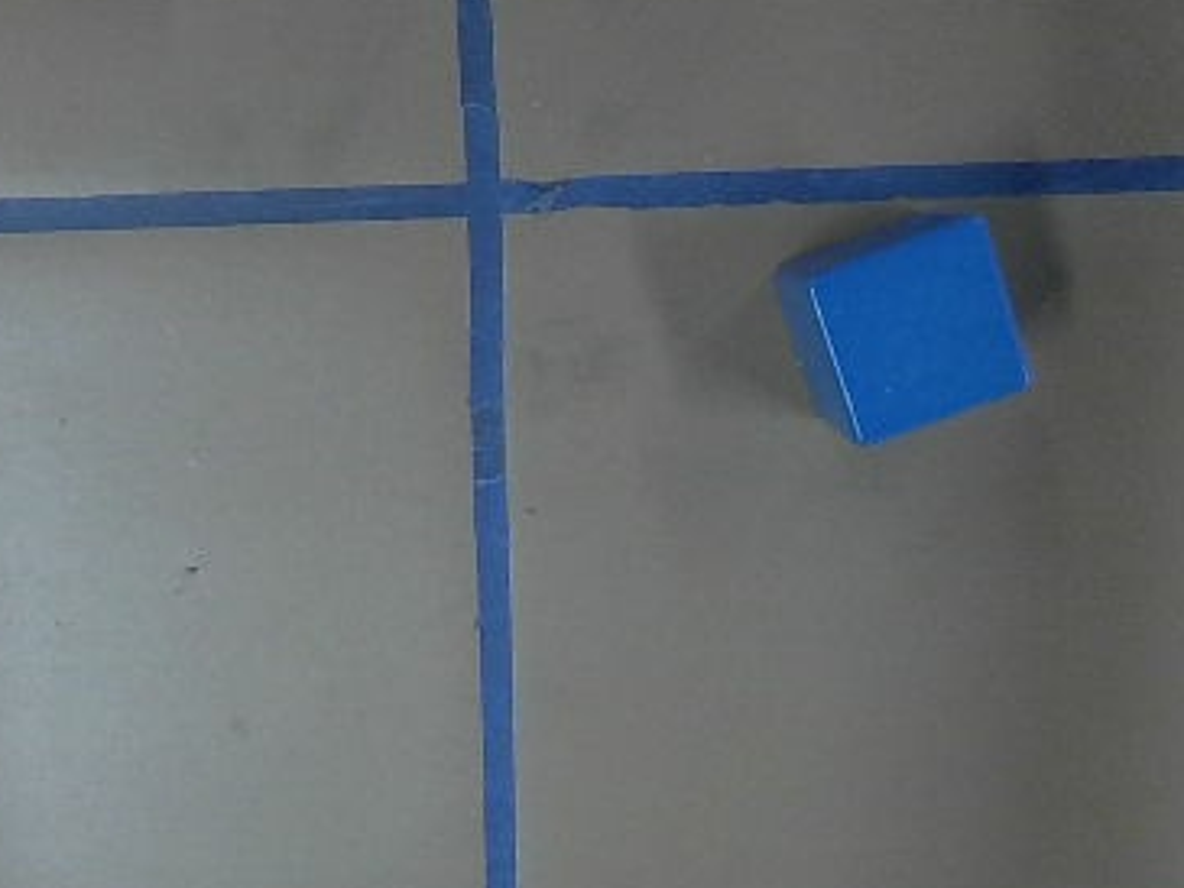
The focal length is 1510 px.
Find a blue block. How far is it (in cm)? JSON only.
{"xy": [900, 312], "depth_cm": 39.9}
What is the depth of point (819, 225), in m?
0.444
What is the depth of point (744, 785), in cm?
48.5
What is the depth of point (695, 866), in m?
0.492
